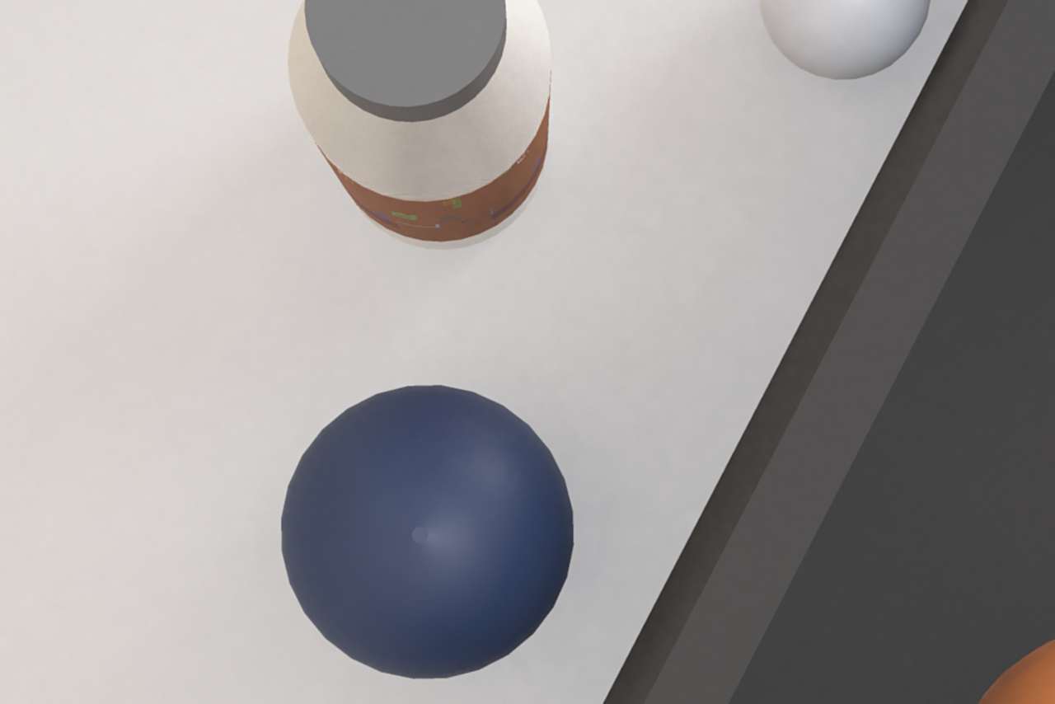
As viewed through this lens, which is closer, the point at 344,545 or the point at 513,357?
the point at 344,545

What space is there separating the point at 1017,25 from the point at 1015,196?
0.077m

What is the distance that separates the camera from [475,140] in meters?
0.324

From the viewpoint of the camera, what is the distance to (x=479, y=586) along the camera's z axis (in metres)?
0.363

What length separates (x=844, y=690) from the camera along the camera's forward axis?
0.411 metres

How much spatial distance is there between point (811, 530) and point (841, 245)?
9.4 centimetres

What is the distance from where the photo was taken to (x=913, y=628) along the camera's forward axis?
0.412 m

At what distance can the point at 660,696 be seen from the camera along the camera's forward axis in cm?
34.0

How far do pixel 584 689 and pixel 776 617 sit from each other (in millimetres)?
42

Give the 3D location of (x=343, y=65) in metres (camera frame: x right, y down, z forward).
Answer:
(-0.027, -0.043, 0.297)

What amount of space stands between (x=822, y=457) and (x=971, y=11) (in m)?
0.113

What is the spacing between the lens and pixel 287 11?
42.4 centimetres

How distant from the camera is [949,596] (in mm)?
413

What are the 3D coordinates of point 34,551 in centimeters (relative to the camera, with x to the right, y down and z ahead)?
(-10.3, 4.2, 41.7)

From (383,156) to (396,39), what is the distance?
0.103 ft

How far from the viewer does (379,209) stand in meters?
0.373

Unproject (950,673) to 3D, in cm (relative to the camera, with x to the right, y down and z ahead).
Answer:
(8.7, 6.6, 41.2)

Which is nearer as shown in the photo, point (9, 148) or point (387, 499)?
point (387, 499)

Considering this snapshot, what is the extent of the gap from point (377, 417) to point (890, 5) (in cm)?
12.8

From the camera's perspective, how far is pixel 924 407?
41.5 cm
